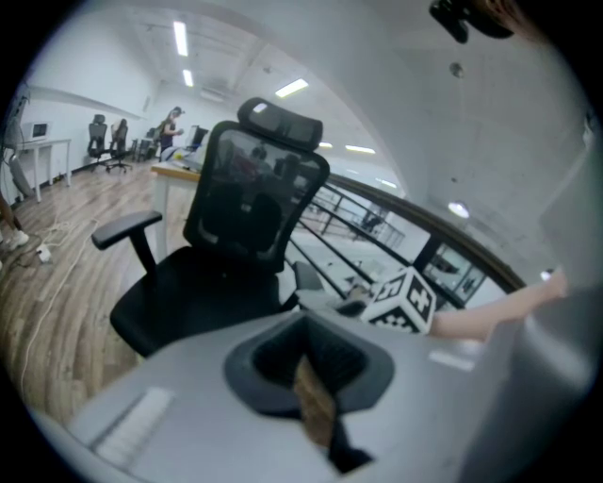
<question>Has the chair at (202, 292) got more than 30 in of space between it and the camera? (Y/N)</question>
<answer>N.</answer>
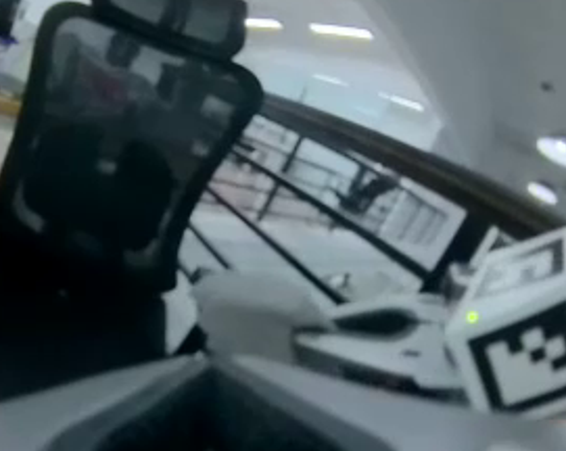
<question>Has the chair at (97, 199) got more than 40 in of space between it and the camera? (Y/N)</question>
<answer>N.</answer>
